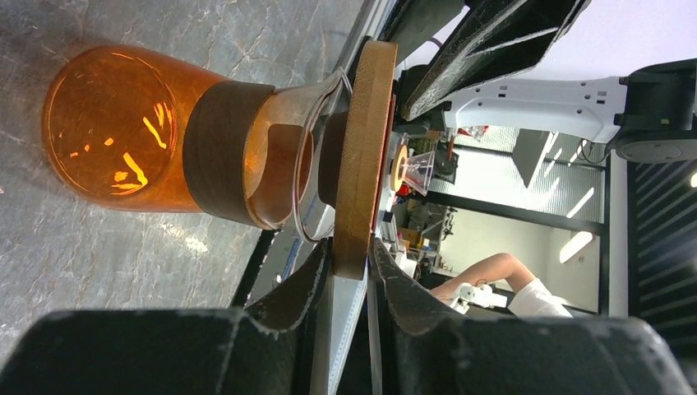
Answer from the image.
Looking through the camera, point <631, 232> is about 362 cm away.
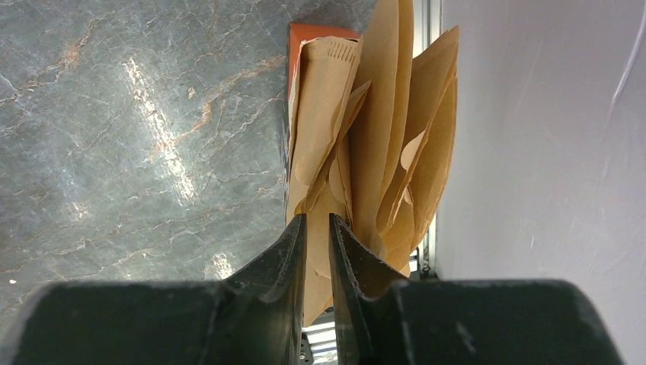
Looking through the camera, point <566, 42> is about 18 cm away.
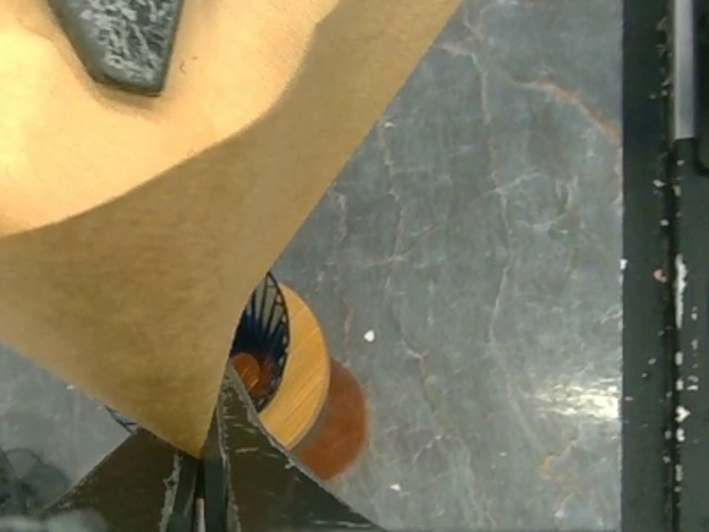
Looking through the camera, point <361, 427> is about 49 cm away.
